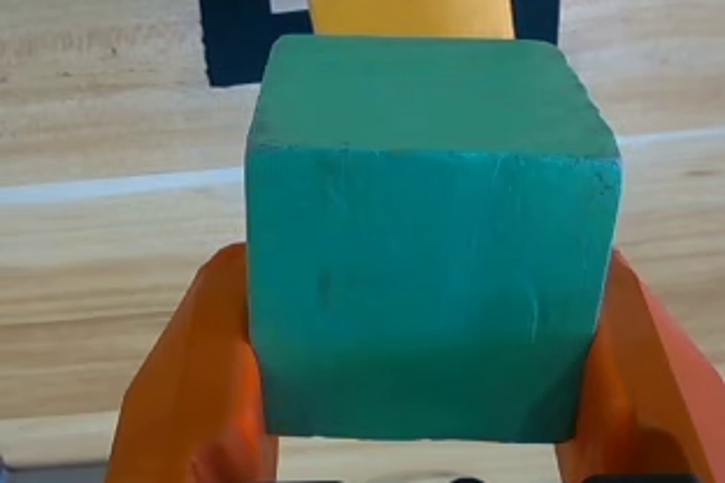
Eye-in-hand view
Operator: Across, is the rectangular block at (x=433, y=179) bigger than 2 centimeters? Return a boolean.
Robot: true
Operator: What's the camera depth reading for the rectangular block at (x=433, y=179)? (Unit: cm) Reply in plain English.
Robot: Looks like 9.7 centimeters.
